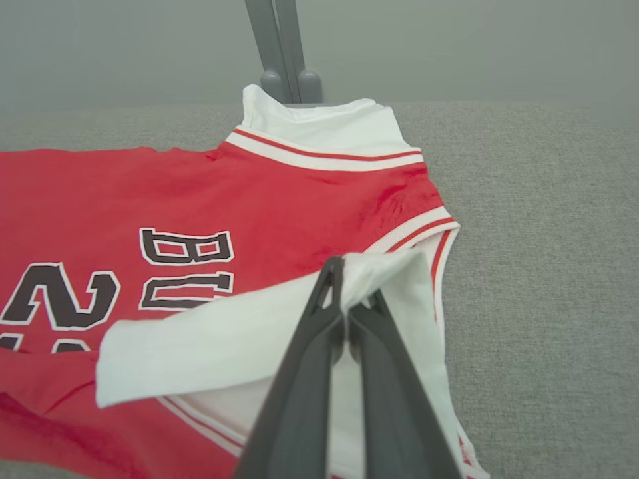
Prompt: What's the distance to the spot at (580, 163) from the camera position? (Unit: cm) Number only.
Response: 24.8

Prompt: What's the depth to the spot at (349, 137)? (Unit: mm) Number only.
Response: 260

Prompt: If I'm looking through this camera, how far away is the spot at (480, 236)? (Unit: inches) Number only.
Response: 8.5

